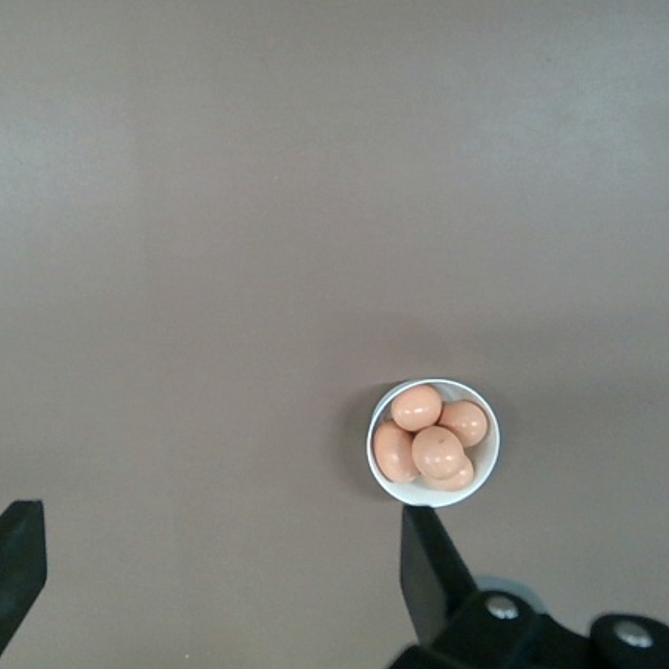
What's the forward offset of the bowl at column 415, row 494 from the fingertips along the tool axis in centimetres? Return JSON.
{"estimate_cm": 36.0}
Measure the sideways offset of the egg at column 415, row 408 from the jaws. I need it in centimetres. Return JSON. Use signs: + is right.
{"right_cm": 14.3}
If we only count the gripper's forward direction, how far is the egg at column 415, row 408 from the fingertips in centimetres? Return JSON.
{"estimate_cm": 35.9}
Operator check: the bowl left or right of TCP? Return JSON.
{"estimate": "right"}
